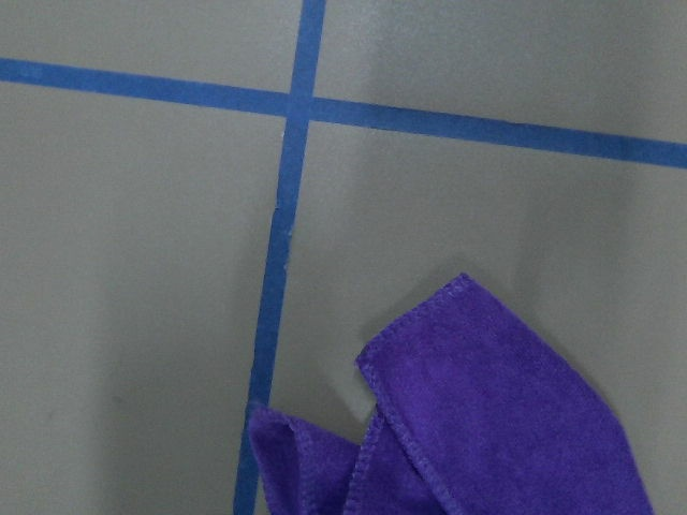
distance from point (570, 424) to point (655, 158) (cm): 11.6
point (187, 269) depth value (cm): 21.8
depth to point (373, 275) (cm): 21.4
